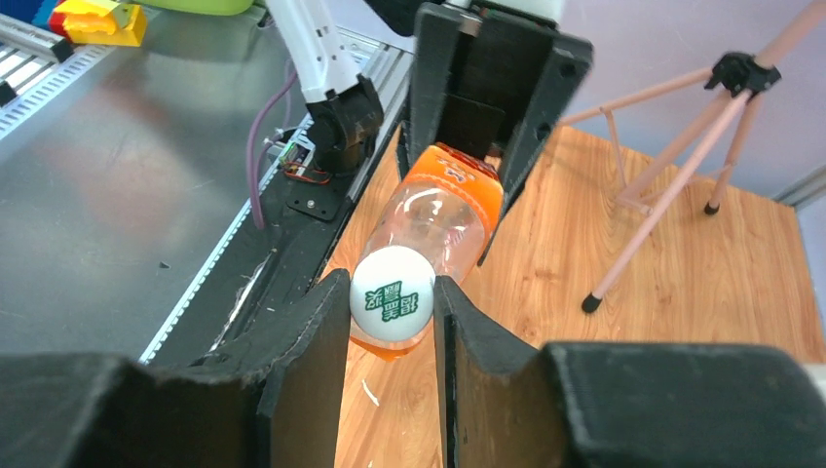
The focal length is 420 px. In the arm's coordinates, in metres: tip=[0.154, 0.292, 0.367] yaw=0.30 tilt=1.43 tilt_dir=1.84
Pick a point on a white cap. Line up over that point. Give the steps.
White cap: pixel (394, 275)
Going straight down, the gripper lands at: (392, 282)
Offset right in the picture: about 0.000 m
Offset up in the picture: about -0.001 m
Picture right, in the arm's axes = (cos(yaw), sin(yaw)) = (cos(0.30), sin(0.30)) = (0.955, 0.296)
Picture up, in the arm's axes = (-sin(yaw), cos(yaw)) = (-0.296, 0.955)
Move = offset right * picture right + offset up * picture up = 0.000 * (0.955, 0.296) + (-0.001) * (-0.296, 0.955) = (0.000, -0.001) m
Target = tip + move = (0.154, 0.292) + (0.000, -0.001) = (0.154, 0.291) m
Distance to move = sqrt(0.000^2 + (-0.001)^2) = 0.001 m
Lined up to begin with (within 0.02 m)? 0.001 < 0.02, so yes
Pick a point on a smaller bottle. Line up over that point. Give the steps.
Smaller bottle: pixel (431, 234)
Going straight down, the gripper lands at: (392, 282)
Offset right in the picture: about 0.018 m
Offset up in the picture: about 0.027 m
Picture right, in the arm's axes = (cos(yaw), sin(yaw)) = (cos(0.30), sin(0.30)) = (0.955, 0.296)
Picture up, in the arm's axes = (-sin(yaw), cos(yaw)) = (-0.296, 0.955)
Move = offset right * picture right + offset up * picture up = 0.018 * (0.955, 0.296) + 0.027 * (-0.296, 0.955) = (0.009, 0.031) m
Target = tip + move = (0.154, 0.292) + (0.009, 0.031) = (0.163, 0.323) m
Distance to move = sqrt(0.009^2 + 0.031^2) = 0.032 m
Lined up to begin with (within 0.02 m)? 0.032 >= 0.02, so no
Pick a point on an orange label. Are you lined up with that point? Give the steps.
Orange label: pixel (445, 168)
Going straight down, the gripper lands at: (392, 282)
Offset right in the picture: about 0.025 m
Offset up in the picture: about 0.064 m
Picture right, in the arm's axes = (cos(yaw), sin(yaw)) = (cos(0.30), sin(0.30)) = (0.955, 0.296)
Picture up, in the arm's axes = (-sin(yaw), cos(yaw)) = (-0.296, 0.955)
Move = offset right * picture right + offset up * picture up = 0.025 * (0.955, 0.296) + 0.064 * (-0.296, 0.955) = (0.005, 0.069) m
Target = tip + move = (0.154, 0.292) + (0.005, 0.069) = (0.159, 0.361) m
Distance to move = sqrt(0.005^2 + 0.069^2) = 0.069 m
Lined up (within 0.02 m)? 0.069 >= 0.02, so no
